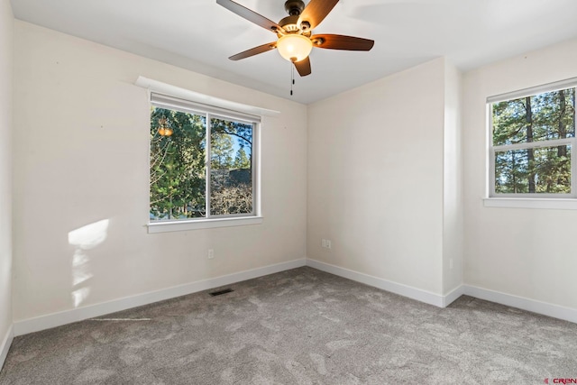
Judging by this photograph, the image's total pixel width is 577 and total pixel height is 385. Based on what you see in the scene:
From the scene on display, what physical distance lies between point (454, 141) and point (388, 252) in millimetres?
1498

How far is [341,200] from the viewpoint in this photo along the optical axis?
3959 mm

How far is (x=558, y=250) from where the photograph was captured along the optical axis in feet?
8.63

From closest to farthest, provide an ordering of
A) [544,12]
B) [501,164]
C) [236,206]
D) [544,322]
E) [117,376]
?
[117,376]
[544,12]
[544,322]
[501,164]
[236,206]

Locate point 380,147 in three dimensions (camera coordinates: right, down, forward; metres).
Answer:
(1.17, -0.57, 3.47)

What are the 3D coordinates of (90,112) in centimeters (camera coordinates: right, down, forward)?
(-187, -76, 259)

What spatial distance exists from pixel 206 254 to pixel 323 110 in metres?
2.68

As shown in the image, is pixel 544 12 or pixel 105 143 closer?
pixel 544 12

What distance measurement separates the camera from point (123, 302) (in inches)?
108

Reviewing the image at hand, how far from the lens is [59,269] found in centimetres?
244

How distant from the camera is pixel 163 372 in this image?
182cm

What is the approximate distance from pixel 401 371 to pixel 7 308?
2.93 meters

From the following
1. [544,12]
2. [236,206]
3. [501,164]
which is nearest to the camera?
[544,12]

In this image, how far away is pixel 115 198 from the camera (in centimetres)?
273

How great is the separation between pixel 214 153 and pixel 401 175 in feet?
7.73

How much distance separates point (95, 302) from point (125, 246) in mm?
557

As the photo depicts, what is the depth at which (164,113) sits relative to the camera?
10.3ft

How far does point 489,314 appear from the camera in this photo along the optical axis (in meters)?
2.69

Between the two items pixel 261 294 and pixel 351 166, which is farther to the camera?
pixel 351 166

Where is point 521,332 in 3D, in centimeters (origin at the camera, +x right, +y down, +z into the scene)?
(199, 119, 234)

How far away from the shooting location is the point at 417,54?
2.82 m

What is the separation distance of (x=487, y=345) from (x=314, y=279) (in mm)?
1991

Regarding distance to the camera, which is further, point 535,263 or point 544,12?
point 535,263
